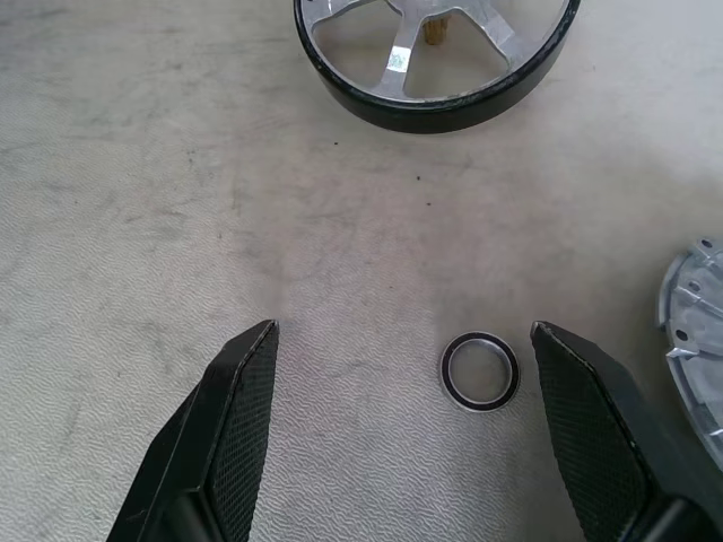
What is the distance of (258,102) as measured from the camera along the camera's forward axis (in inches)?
5.69

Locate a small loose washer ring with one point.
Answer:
[481, 370]

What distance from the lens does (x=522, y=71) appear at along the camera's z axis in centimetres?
11.3

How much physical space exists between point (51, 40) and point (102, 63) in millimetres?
26

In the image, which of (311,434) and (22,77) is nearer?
(311,434)

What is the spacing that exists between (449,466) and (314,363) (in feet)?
0.128

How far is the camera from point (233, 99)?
0.146 metres

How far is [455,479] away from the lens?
9.8 centimetres

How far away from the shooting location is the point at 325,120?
0.458 ft

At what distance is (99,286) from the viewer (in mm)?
124

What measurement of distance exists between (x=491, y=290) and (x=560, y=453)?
42 millimetres

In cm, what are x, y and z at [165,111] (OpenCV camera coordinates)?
(-6.2, -5.3, 14.6)

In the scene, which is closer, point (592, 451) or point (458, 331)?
point (592, 451)

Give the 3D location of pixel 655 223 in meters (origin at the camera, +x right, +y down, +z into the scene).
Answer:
(0.079, -0.013, 0.116)

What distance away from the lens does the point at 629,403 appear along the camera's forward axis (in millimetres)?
71

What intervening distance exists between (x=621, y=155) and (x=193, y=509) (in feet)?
0.437

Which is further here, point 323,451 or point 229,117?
point 229,117

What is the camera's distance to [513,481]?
9.7 centimetres

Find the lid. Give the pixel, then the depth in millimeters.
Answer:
[691,328], 93 millimeters
